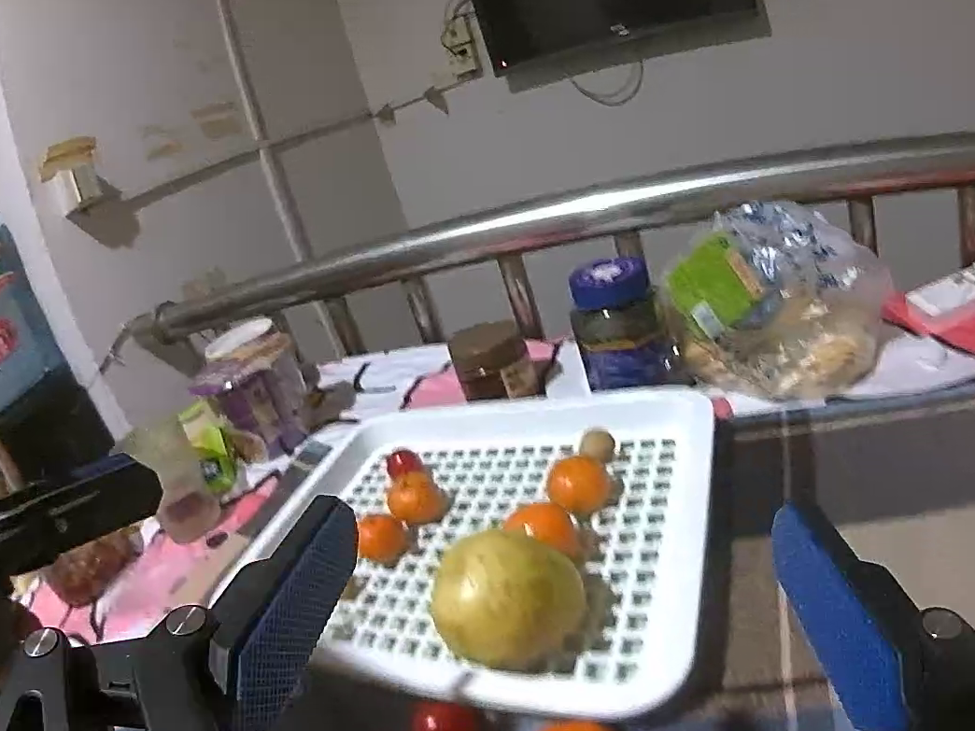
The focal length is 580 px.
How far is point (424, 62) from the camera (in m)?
1.619
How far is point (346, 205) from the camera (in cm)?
161.8
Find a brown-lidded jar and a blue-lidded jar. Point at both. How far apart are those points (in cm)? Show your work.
Brown-lidded jar: pixel (487, 356), depth ≈ 51.3 cm
Blue-lidded jar: pixel (617, 322), depth ≈ 43.5 cm
Difference across the image ≈ 11.1 cm
Depth difference = 51.3 - 43.5 = 7.8 cm
Total distance = √(difference across the image² + depth difference²) = √(11.1² + 7.8²) = 13.6 cm
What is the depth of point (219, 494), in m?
0.504
